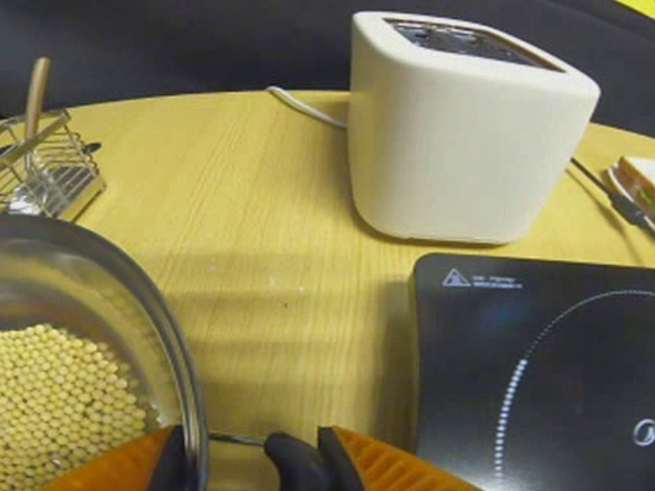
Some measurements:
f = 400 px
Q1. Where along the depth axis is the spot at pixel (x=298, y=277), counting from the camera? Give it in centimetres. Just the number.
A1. 24.6

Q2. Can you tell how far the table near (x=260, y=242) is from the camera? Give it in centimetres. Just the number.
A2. 26.7

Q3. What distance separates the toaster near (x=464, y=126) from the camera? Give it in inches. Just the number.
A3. 7.1

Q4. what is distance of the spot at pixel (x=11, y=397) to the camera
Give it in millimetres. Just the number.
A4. 142

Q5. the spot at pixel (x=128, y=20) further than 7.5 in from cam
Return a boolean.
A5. True

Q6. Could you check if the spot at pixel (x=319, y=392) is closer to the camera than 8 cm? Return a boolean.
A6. False

